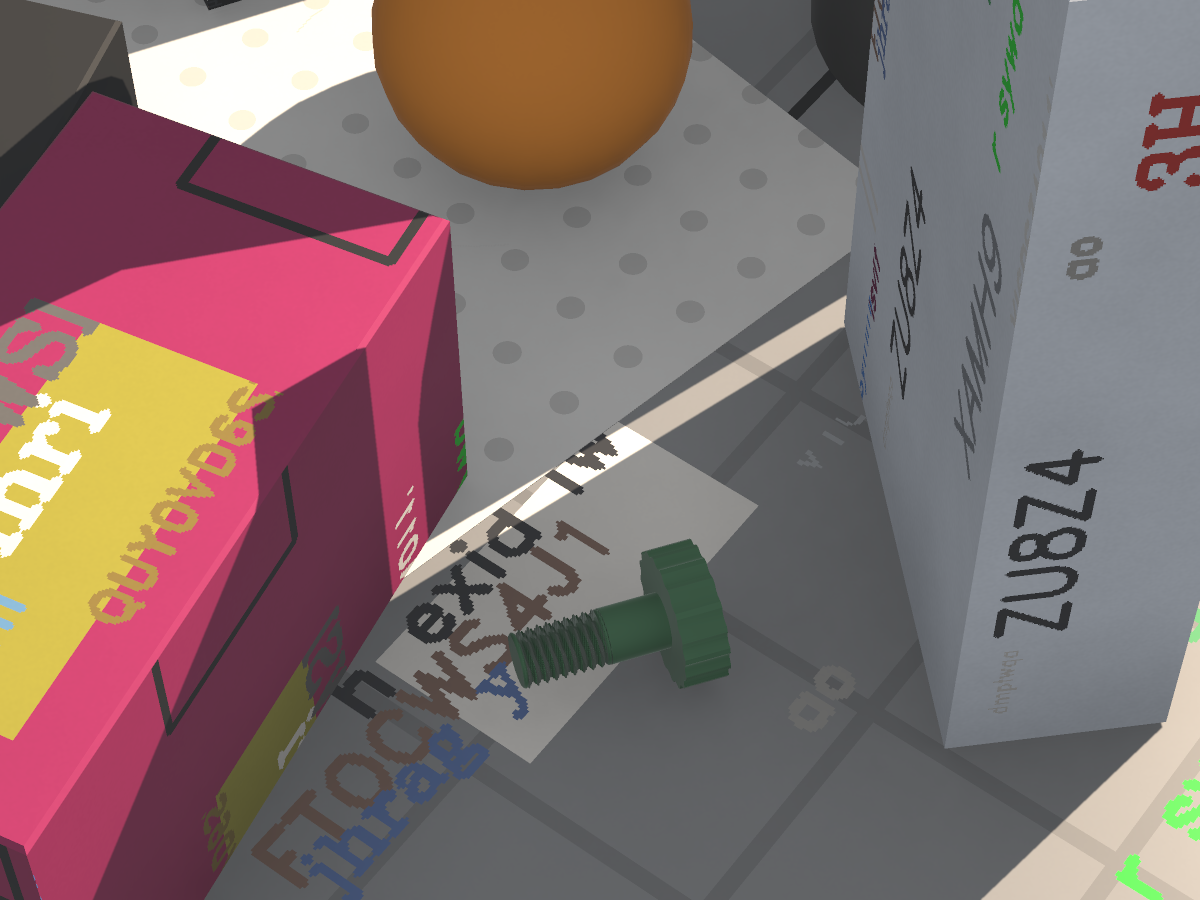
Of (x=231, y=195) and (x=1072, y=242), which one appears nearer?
(x=1072, y=242)

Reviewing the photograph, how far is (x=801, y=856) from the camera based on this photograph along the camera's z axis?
1.609 ft

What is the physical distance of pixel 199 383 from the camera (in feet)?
1.508

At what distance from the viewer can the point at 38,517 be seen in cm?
44.5

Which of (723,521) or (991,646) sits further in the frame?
(723,521)

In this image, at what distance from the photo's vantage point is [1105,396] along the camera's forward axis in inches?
16.83

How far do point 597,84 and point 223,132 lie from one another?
8.6 centimetres

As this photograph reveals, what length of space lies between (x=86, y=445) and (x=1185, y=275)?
6.47 inches

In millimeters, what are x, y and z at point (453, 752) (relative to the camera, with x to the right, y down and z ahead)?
(-24, 50, 503)

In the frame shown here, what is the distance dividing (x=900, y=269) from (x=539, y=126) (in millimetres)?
83

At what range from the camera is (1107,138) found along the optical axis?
1.256 feet

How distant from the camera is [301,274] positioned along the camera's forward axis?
18.60 inches

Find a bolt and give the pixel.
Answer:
(638, 626)

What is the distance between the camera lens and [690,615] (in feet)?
1.615

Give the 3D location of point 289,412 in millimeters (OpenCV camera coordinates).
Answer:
(-47, -6, 456)

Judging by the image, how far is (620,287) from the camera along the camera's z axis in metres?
0.562

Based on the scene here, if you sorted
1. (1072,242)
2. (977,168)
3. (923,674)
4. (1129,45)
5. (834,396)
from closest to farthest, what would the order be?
(1129,45) → (1072,242) → (977,168) → (923,674) → (834,396)

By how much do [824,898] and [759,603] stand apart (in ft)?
0.189
